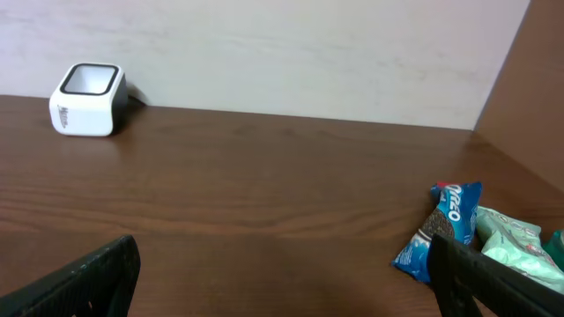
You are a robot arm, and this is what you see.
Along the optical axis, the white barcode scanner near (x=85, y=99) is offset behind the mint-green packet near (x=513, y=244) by 11.4 cm.
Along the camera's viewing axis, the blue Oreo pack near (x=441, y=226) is 30.7 cm out.
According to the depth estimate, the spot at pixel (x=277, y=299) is 25.9 cm from the camera.
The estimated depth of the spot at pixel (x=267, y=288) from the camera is 26.8 cm.
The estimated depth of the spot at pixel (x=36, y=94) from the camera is 54.7 cm.
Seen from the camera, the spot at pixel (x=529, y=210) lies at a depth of 42.4 cm.
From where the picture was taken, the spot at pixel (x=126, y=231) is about 30.7 cm away.
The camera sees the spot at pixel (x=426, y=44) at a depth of 57.7 cm.
